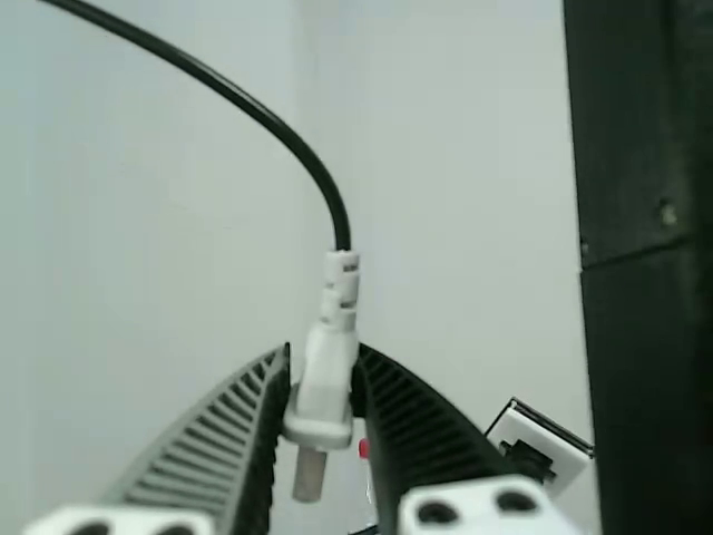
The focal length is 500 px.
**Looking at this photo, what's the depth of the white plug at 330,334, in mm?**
Looks like 117 mm.

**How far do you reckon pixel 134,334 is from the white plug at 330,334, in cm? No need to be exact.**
Close to 67 cm.

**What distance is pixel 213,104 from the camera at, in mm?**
The depth is 711 mm.

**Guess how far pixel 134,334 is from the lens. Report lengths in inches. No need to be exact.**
28 in, roughly.

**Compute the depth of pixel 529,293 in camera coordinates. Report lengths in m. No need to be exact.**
Approximately 0.67 m.

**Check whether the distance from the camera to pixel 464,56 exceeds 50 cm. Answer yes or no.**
yes

